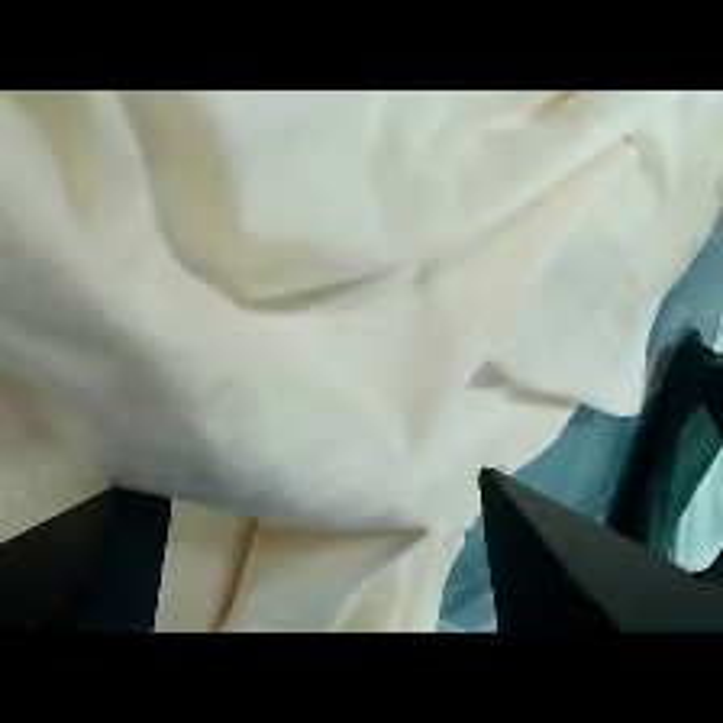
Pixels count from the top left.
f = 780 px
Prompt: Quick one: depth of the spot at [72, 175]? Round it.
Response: 17 centimeters

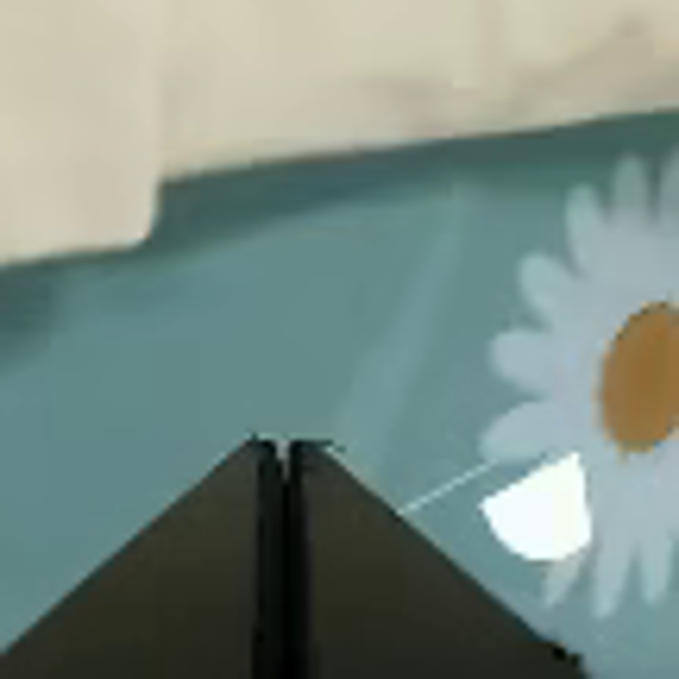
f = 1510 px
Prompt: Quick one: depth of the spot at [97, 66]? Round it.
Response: 28 centimeters

